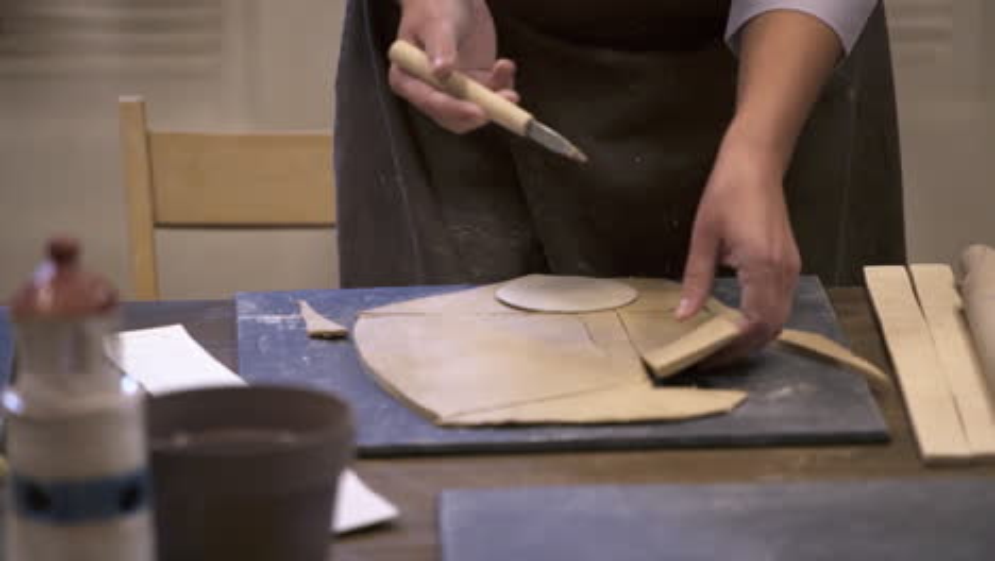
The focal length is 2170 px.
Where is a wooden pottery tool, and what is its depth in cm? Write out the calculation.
Pixel: (483, 100)
Edges: (392, 47), (585, 160)
Span in the image = √((585 - 392)² + (160 - 47)²) = 224 px
True span ≈ 20.4 cm
Depth = focal length × true span / span in the image = 2170 × 20.4 / 224 = 197.6 cm
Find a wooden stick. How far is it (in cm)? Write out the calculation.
Pixel: (917, 366)
Edges: (883, 266), (951, 462)
Span in the image = √((951 - 883)² + (462 - 266)²) = 207 px
True span ≈ 18.0 cm
Depth = focal length × true span / span in the image = 2170 × 18.0 / 207 = 188.7 cm
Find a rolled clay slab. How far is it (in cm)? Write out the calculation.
Pixel: (549, 353)
Edges: (358, 349), (851, 362)
Span in the image = √((851 - 358)² + (362 - 349)²) = 493 px
True span ≈ 43.2 cm
Depth = focal length × true span / span in the image = 2170 × 43.2 / 493 = 190.2 cm
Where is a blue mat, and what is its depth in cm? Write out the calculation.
Pixel: (402, 432)
Edges: (243, 362), (881, 419)
Span in the image = √((881 - 243)² + (419 - 362)²) = 641 px
True span ≈ 54.5 cm
Depth = focal length × true span / span in the image = 2170 × 54.5 / 641 = 184.5 cm
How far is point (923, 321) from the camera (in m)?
1.998
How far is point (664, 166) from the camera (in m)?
2.400
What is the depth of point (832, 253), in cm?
246.1
